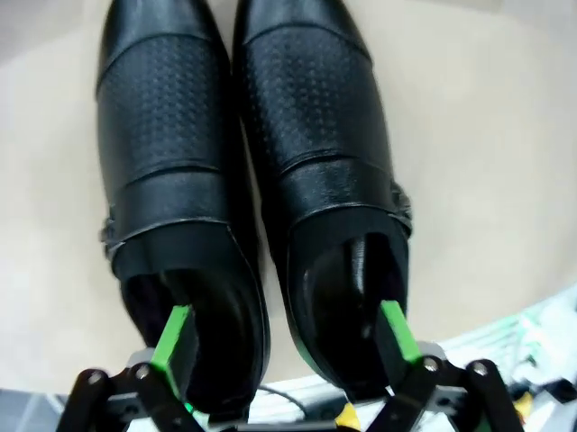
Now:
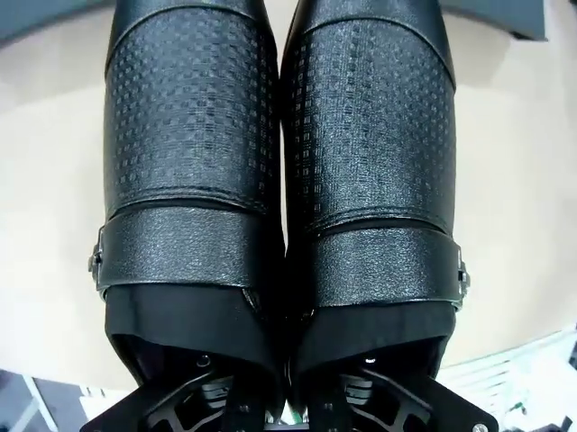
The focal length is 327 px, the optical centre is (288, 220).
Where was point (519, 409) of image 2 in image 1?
[529, 362]
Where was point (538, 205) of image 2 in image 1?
[561, 149]
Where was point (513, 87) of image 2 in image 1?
[530, 13]
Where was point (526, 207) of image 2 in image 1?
[548, 151]
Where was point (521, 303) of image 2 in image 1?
[542, 259]
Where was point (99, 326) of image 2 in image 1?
[65, 333]
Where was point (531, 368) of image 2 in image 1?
[542, 318]
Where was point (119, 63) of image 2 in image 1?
moved
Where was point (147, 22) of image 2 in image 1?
moved
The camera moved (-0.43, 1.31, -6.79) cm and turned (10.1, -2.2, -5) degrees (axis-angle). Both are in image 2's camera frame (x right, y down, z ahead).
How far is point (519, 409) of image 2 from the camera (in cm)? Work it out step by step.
In image 1: (529, 362)
Lens distortion: too large to triangulate
Depth by eye ≈ 48.6 cm
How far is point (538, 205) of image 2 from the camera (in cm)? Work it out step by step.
In image 1: (561, 149)
Lens distortion: too large to triangulate
Depth by eye ≈ 31.5 cm
